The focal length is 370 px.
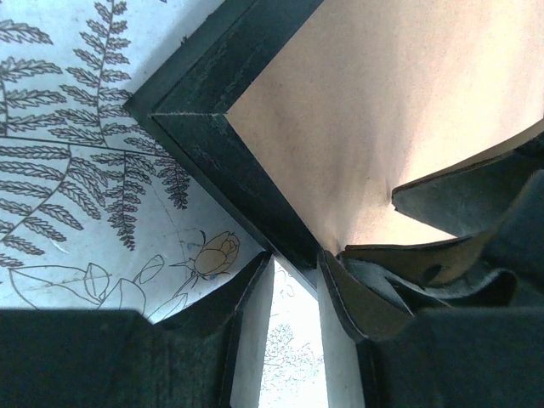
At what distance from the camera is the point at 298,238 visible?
14.6 centimetres

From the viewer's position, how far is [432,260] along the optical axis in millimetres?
104

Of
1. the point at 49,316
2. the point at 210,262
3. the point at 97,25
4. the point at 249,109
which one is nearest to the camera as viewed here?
the point at 49,316

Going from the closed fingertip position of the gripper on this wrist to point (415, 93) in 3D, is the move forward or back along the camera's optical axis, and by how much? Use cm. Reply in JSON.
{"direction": "forward", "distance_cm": 2.3}

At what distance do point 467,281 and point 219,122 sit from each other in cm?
7.7

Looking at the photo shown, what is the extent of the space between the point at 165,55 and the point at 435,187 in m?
0.117

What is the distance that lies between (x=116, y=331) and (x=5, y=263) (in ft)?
0.235

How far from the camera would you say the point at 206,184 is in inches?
4.53

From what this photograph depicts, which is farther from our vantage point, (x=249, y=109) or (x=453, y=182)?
(x=453, y=182)

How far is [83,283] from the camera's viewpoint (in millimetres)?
103

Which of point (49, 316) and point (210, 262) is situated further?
point (210, 262)

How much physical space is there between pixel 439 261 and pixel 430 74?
0.116 metres

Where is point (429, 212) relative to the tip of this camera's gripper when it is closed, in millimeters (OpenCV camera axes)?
(66, -16, 19)

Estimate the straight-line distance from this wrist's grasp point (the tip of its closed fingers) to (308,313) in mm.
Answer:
54

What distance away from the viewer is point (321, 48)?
0.123m

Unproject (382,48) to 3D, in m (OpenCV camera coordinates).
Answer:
(0.044, -0.063, 0.144)

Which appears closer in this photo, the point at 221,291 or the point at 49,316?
the point at 49,316

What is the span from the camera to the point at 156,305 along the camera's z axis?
12.2 centimetres

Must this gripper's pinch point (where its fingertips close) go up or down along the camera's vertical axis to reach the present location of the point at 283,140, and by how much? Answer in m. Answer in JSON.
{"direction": "up", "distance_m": 0.042}

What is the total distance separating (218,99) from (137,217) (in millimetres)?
41

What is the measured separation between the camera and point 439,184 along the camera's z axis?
15.0cm

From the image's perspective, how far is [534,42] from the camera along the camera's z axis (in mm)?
269

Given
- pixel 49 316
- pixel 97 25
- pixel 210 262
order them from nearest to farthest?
pixel 49 316 → pixel 97 25 → pixel 210 262

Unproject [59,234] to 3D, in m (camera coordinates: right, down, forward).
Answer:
(-0.053, 0.008, 0.094)

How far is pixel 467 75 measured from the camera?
0.206 meters

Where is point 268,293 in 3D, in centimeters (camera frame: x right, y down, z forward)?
(-0.1, 3.5, 14.4)

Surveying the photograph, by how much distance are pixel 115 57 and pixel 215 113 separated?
0.028m
